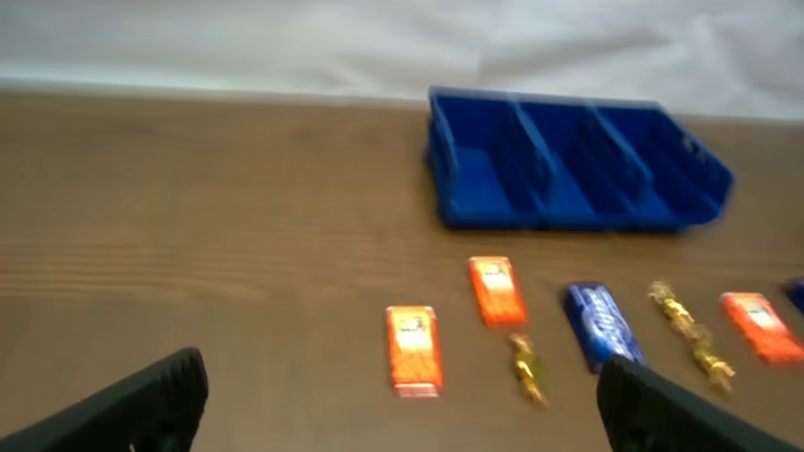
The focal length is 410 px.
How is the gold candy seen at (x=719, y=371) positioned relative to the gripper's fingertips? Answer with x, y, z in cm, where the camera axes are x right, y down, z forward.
[27.2, 8.4, 24.0]
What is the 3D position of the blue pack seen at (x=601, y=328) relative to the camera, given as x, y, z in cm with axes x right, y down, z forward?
[17.0, 8.3, 33.1]
